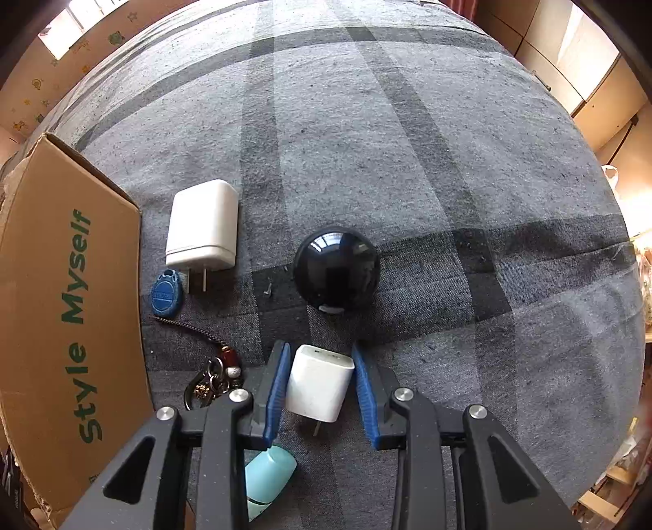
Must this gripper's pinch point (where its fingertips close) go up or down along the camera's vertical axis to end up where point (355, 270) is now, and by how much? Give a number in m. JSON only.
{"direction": "up", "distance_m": 0.042}

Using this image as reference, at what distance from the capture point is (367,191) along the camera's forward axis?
138 mm

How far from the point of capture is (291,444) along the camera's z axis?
0.117 meters

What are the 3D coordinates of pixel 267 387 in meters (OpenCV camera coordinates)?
(-0.020, 0.038, 0.085)

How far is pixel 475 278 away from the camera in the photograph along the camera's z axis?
121mm

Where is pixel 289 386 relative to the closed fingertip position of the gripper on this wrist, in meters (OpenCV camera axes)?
(-0.015, 0.009, -0.027)

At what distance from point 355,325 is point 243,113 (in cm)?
18.2

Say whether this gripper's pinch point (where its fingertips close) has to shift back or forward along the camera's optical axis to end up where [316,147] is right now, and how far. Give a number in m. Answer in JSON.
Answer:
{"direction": "forward", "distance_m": 0.019}

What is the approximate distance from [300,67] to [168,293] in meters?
0.224

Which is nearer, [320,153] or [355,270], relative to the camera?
[355,270]

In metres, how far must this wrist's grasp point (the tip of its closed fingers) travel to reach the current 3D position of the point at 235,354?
0.049

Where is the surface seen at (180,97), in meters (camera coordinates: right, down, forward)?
(-0.151, -0.199, 0.181)

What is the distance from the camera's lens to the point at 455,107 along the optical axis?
0.146 meters

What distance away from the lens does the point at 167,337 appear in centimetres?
13.5

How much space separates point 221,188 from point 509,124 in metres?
0.236

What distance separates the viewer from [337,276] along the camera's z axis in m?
0.099

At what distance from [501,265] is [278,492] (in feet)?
0.602

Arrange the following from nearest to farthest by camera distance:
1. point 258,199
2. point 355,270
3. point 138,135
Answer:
point 355,270 < point 258,199 < point 138,135

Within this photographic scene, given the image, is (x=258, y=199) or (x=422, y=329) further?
(x=258, y=199)

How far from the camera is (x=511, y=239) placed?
0.402 feet

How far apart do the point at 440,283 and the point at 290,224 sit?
8.9 centimetres

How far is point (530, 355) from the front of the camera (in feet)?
0.353

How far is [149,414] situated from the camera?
11.8cm

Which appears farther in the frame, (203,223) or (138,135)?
(138,135)

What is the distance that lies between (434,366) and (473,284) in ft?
0.163

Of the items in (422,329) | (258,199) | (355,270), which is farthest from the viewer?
(258,199)

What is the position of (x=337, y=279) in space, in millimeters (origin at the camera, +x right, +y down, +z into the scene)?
(6, -1, 100)
